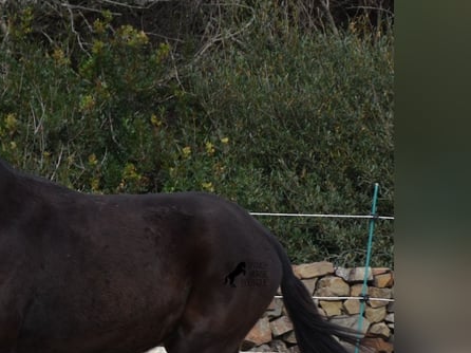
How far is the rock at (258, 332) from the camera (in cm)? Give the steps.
Edges: (261, 318), (260, 345)
Actual span ≈ 24.1 cm
Span in pixels = √((261 − 260)² + (345 − 318)²) = 27 px
Focal length ≈ 1910 px
Distance from the camera = focal length × actual span / span in pixels = 1910 × 24.1 / 27 = 1704.9 cm
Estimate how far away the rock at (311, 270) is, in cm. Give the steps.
Edges: (294, 272), (334, 267)
Actual span ≈ 36.3 cm
Span in pixels = √((334 − 294)² + (272 − 267)²) = 40 px
Distance from the camera = focal length × actual span / span in pixels = 1910 × 36.3 / 40 = 1733.3 cm
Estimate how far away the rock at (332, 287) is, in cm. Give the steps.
Edges: (316, 287), (349, 287)
Actual span ≈ 30.1 cm
Span in pixels = 349 − 316 = 33 px
Distance from the camera = focal length × actual span / span in pixels = 1910 × 30.1 / 33 = 1742.2 cm
